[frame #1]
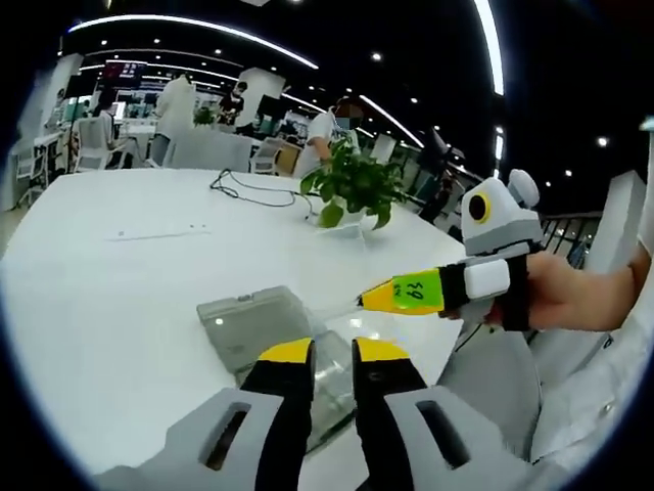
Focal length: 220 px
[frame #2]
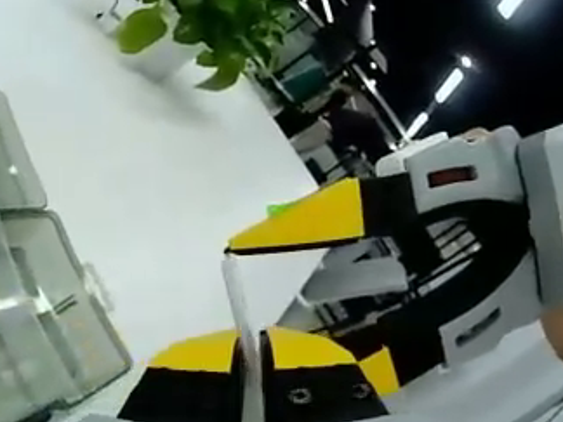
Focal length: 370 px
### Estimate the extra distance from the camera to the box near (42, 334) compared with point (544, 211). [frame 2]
approx. 0.067 meters

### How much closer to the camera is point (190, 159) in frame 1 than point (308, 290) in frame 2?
0.495 meters

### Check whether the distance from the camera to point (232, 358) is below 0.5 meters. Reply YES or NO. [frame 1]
YES

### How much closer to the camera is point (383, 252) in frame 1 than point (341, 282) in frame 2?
0.621 meters

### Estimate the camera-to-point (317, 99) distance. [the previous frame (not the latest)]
approx. 4.460 meters

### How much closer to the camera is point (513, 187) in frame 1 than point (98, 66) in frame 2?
0.320 meters

